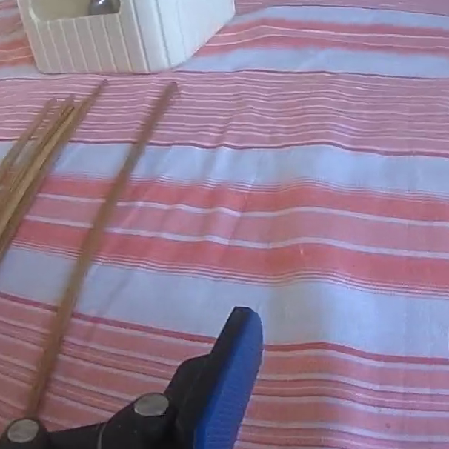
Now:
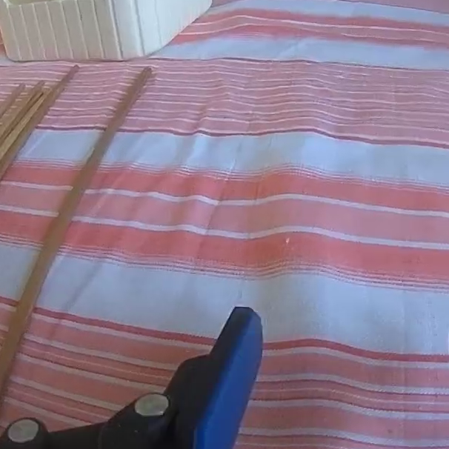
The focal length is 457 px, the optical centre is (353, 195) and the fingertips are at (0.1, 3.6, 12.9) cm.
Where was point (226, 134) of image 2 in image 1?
[248, 148]
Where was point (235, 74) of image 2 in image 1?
[258, 86]
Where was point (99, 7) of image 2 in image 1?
[125, 22]
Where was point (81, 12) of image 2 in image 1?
[107, 28]
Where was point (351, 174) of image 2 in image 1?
[364, 186]
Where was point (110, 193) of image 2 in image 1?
[140, 205]
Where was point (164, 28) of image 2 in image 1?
[189, 41]
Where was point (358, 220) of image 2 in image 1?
[368, 231]
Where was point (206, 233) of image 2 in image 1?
[228, 243]
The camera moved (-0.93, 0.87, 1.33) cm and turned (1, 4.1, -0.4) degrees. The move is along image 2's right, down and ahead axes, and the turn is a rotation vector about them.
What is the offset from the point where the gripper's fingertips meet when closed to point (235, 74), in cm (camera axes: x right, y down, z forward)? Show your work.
Same point in image 1: (258, 86)
Lens distortion: too large to triangulate
Estimated depth ≈ 25.8 cm
Right of the camera ≈ -7.0 cm
Down from the camera ≈ -7.2 cm
Offset = (right, down, depth) - fingertips = (-7.0, -7.2, 25.8) - (0.1, 3.6, 12.9) = (-7.1, -10.8, 12.9) cm
Between the fingers? no
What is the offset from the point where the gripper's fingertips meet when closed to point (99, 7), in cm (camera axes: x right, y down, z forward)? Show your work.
Same point in image 1: (125, 22)
Lens distortion: too large to triangulate
Estimated depth ≈ 24.2 cm
Right of the camera ≈ -16.3 cm
Down from the camera ≈ -12.1 cm
Offset = (right, down, depth) - fingertips = (-16.3, -12.1, 24.2) - (0.1, 3.6, 12.9) = (-16.4, -15.7, 11.3) cm
Between the fingers? no
